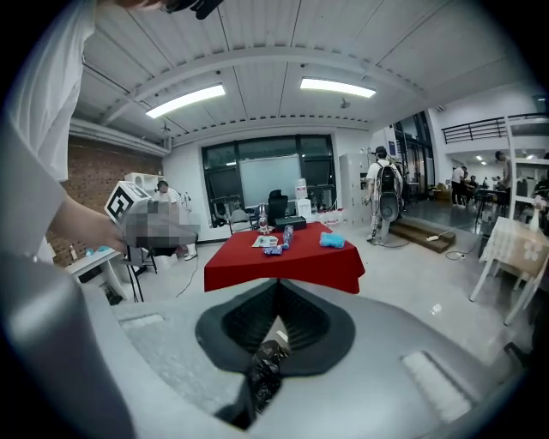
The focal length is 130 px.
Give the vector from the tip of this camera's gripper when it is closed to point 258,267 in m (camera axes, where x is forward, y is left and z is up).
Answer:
(0.497, 0.083, -0.197)

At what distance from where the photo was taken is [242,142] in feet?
10.38

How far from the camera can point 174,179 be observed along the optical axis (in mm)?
2858

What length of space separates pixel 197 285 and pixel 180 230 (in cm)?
191.0

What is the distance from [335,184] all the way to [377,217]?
1.70 m

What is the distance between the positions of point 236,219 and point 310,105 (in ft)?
10.18

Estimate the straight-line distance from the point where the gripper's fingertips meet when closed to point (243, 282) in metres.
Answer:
0.60

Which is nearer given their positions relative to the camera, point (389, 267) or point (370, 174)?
point (389, 267)

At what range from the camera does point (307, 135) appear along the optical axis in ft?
10.57

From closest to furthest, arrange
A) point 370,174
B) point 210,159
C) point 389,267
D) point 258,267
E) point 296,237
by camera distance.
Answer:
point 258,267
point 296,237
point 389,267
point 370,174
point 210,159

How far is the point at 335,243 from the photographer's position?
64.6 cm

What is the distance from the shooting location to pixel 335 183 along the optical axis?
3.39 m

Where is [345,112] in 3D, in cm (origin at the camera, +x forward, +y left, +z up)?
(246.2, -167.2, 255.5)

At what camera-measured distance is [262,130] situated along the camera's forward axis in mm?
2837

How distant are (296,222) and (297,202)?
73.81 inches

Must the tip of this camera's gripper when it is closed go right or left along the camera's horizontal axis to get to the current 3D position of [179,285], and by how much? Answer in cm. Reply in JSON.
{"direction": "left", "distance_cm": 145.3}

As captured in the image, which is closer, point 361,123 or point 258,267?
point 258,267

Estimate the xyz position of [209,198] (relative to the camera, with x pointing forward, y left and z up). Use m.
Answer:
(3.325, 1.858, 0.501)

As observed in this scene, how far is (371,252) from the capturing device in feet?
6.05

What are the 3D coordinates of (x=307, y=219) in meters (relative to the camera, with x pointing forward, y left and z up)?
(2.870, -0.684, -0.055)

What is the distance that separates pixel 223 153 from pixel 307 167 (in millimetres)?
2345

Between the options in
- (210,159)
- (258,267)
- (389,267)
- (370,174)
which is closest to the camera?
(258,267)

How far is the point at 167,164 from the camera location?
2.76 meters

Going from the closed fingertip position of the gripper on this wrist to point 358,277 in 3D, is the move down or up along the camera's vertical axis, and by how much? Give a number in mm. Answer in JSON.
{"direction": "down", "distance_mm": 284}

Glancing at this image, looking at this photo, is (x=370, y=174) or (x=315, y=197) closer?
(x=370, y=174)

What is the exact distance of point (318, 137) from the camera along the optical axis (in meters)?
3.25

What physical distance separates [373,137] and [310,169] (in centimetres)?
223.1
